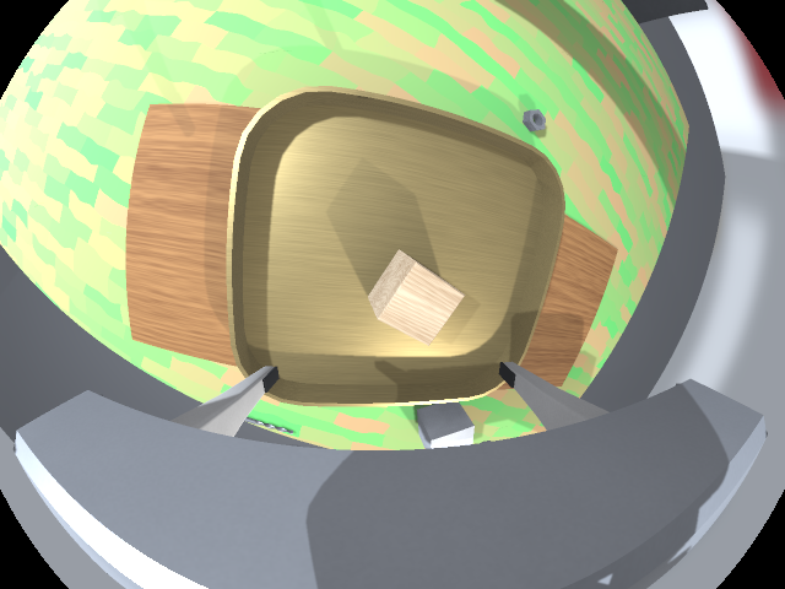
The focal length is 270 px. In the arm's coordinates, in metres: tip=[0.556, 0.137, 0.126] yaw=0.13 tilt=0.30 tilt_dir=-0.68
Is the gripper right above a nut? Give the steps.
Nut: pixel (537, 119)
Where the gripper would land: (361, 301)
Offset right in the image ≈ 0.163 m
Offset up in the image ≈ 0.160 m
Image right, in the arm's axes = (cos(yaw), sin(yaw)) = (cos(0.13), sin(0.13)) = (0.992, 0.130)
Image up, in the arm's axes = (-sin(yaw), cos(yaw)) = (-0.130, 0.992)
Move = offset right × image right + offset up × image up = 0.163 × (0.992, 0.130) + 0.160 × (-0.130, 0.992) = (0.141, 0.180) m
New position = tip + move = (0.556, 0.137) + (0.141, 0.180) = (0.697, 0.317) m
Length of the move = √(0.141² + 0.180²) = 0.229 m
Lined up (within 0.02 m)? 0.229 ≥ 0.02, so no
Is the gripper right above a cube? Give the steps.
Cube: pixel (413, 298)
Where the gripper would land: (361, 301)
Offset right in the image ≈ 0.028 m
Offset up in the image ≈ 0.015 m
Image right, in the arm's axes = (cos(yaw), sin(yaw)) = (cos(0.13), sin(0.13)) = (0.992, 0.130)
Image up, in the arm's axes = (-sin(yaw), cos(yaw)) = (-0.130, 0.992)
Move = offset right × image right + offset up × image up = 0.028 × (0.992, 0.130) + 0.015 × (-0.130, 0.992) = (0.026, 0.019) m
New position = tip + move = (0.556, 0.137) + (0.026, 0.019) = (0.582, 0.156) m
Length of the move = √(0.026² + 0.019²) = 0.032 m
Lined up (within 0.02 m)? 0.032 ≥ 0.02, so no
